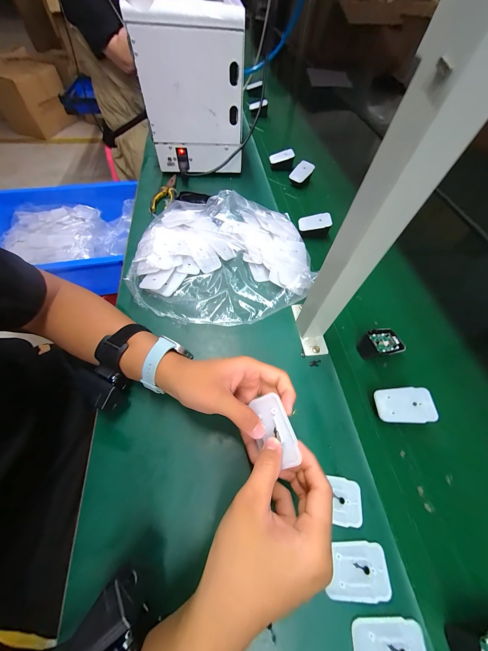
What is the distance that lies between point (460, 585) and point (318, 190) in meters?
0.757

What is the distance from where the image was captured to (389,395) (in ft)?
1.048

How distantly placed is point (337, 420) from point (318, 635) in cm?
20.1

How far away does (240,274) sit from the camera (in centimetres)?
44.8

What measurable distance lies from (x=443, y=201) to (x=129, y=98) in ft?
4.285

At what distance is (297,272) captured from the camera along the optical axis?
1.400 feet

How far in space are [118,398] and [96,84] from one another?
4.956 ft

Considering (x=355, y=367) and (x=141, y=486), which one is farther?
(x=355, y=367)

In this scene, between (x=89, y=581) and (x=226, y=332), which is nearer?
(x=89, y=581)

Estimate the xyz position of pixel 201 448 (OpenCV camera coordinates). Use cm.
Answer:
(-5.5, 16.2, 29.9)

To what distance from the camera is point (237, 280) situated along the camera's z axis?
0.432m

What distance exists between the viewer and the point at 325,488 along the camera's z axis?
0.188m

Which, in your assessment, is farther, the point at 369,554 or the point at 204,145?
the point at 204,145

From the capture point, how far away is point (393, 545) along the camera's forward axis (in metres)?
0.252

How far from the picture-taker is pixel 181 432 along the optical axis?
1.008ft

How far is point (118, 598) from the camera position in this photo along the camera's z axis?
0.165 m

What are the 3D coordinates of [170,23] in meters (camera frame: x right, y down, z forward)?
(-0.128, -0.523, 0.395)

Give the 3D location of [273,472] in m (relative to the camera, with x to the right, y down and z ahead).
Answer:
(0.026, 0.125, 0.194)

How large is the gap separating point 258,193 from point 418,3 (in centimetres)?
208.9

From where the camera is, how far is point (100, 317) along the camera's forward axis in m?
0.328

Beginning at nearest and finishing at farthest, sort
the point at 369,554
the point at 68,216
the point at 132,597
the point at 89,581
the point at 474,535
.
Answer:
1. the point at 132,597
2. the point at 89,581
3. the point at 369,554
4. the point at 474,535
5. the point at 68,216

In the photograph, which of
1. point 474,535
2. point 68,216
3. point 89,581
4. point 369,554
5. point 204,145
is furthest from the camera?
point 68,216

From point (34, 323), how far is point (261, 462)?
1.122 ft
